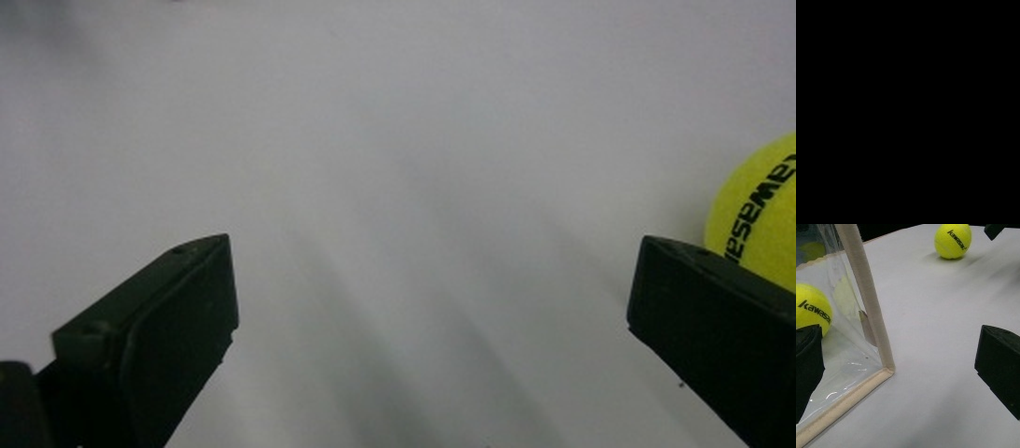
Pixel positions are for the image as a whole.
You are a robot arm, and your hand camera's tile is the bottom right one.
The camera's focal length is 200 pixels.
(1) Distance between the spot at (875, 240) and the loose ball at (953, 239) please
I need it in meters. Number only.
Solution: 0.276
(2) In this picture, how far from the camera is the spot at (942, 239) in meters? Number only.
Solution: 0.368
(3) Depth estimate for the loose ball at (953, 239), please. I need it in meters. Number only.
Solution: 0.360
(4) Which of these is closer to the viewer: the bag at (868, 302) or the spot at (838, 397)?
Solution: bag at (868, 302)
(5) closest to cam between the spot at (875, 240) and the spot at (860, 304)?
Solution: spot at (860, 304)
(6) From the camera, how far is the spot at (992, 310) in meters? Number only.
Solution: 0.261
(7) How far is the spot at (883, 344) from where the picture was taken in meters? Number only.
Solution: 0.167
